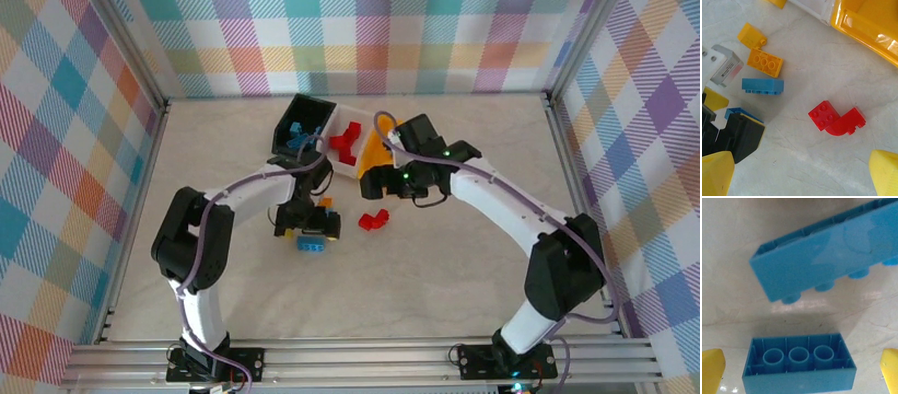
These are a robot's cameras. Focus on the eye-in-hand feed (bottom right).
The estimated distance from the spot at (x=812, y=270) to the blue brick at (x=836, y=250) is 1.1cm.
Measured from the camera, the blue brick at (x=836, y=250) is 5.8cm away.
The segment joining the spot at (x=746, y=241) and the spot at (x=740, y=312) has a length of 4.4cm.
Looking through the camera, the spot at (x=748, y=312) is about 10.2cm away.
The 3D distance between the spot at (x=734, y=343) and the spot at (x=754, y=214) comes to 8.5cm.
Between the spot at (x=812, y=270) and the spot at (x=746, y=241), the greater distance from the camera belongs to the spot at (x=746, y=241).
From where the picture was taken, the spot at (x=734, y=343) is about 11.3cm away.
